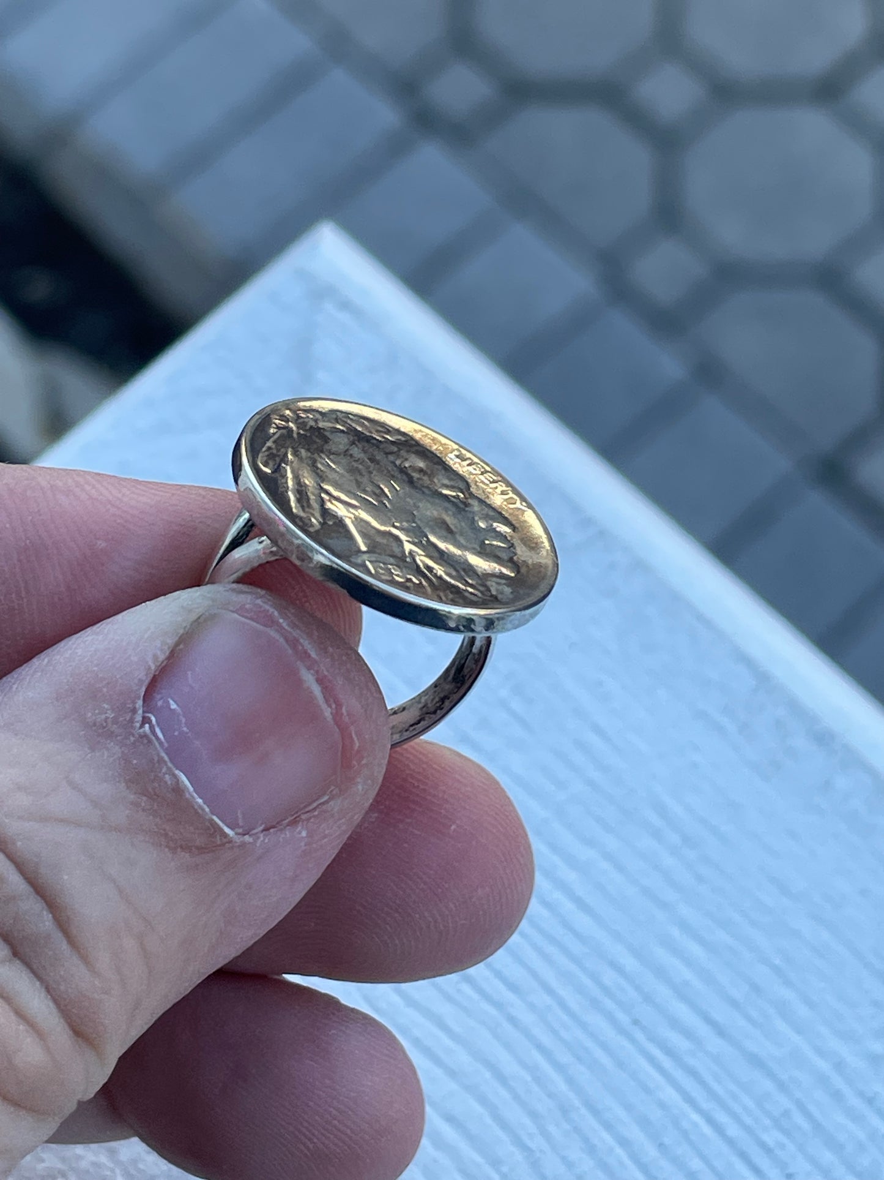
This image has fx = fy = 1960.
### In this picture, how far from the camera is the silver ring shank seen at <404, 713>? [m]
0.133

